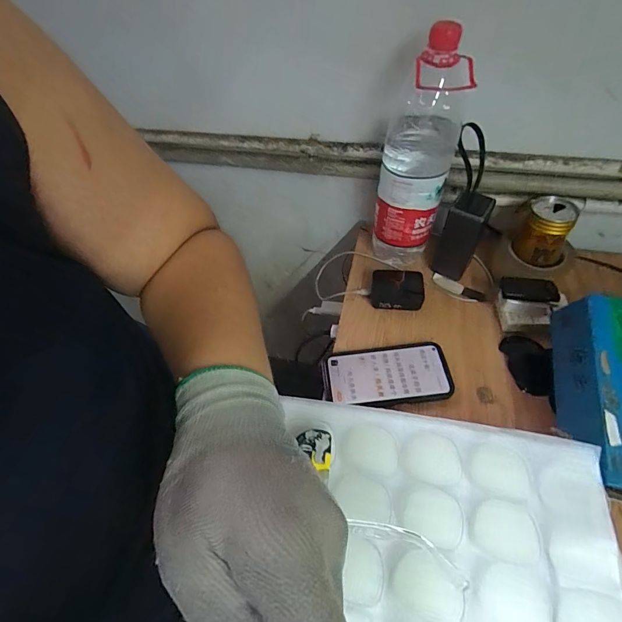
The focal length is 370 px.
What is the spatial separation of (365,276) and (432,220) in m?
0.14

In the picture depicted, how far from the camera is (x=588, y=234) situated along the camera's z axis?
0.63m

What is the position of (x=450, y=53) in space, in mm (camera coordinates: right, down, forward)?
(142, -261, 378)

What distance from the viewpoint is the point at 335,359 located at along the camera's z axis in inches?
20.15

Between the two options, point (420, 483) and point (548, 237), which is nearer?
point (420, 483)

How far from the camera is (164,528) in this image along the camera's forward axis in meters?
0.15

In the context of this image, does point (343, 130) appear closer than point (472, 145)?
No

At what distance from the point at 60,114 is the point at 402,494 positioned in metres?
0.37

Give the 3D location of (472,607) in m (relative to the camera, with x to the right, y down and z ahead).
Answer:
(0.121, 0.223, 0.281)

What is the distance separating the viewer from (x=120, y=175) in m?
0.24

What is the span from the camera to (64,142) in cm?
20.8

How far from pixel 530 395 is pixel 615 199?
0.32 m

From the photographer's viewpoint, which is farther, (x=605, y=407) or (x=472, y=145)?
(x=472, y=145)

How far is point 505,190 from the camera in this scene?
22.34 inches

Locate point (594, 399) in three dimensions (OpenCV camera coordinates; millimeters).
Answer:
(281, 88, 369)

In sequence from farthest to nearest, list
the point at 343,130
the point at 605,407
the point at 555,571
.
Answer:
the point at 343,130 → the point at 605,407 → the point at 555,571

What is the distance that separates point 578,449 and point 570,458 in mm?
12

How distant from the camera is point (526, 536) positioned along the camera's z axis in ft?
0.99

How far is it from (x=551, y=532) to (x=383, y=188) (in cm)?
41.6

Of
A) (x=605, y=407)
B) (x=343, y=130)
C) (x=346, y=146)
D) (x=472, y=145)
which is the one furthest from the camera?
(x=343, y=130)

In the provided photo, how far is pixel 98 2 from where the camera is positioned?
52.0 cm

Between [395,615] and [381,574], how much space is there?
2.7 cm

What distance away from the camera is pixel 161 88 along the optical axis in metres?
0.58
